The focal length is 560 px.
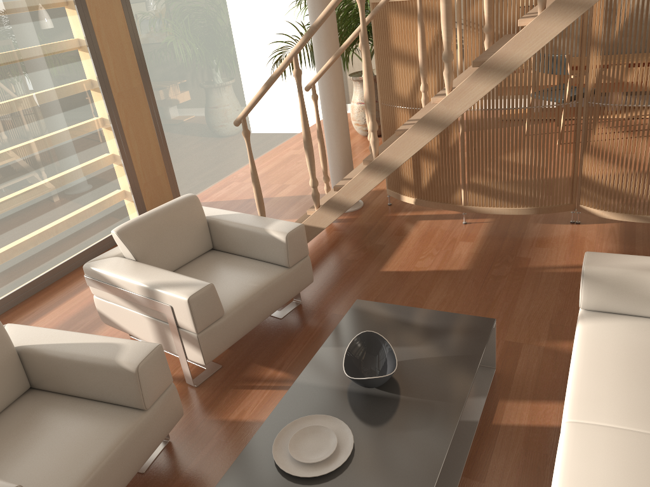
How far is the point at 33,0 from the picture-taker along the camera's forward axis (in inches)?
155

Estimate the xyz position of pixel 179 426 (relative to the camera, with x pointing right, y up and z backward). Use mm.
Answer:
(-686, -866, -2661)

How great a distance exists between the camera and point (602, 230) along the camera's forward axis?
152 inches

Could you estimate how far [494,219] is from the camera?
424cm

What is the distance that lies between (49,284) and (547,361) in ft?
11.5

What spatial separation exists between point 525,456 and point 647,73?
15.9 feet

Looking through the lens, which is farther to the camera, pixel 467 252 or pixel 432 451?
pixel 467 252

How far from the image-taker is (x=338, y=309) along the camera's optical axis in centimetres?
340

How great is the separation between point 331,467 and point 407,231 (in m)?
2.55

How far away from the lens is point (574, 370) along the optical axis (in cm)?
210

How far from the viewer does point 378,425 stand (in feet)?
6.86

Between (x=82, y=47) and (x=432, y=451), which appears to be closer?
(x=432, y=451)

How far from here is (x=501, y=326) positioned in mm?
3032

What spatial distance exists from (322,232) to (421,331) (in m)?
1.98

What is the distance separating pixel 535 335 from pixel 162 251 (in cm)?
207

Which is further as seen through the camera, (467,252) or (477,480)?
(467,252)

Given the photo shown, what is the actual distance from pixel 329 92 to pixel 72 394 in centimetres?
291

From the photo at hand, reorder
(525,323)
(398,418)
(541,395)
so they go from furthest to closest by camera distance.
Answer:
(525,323) > (541,395) > (398,418)

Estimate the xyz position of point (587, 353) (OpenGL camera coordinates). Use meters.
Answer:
(1.01, -0.42, -2.16)

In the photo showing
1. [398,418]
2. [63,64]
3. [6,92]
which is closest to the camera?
[398,418]

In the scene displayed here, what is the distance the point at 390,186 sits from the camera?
464 cm

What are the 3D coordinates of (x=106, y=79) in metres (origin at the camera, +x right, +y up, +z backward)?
(-1.76, 1.32, -4.54)

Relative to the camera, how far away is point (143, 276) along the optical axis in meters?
2.83
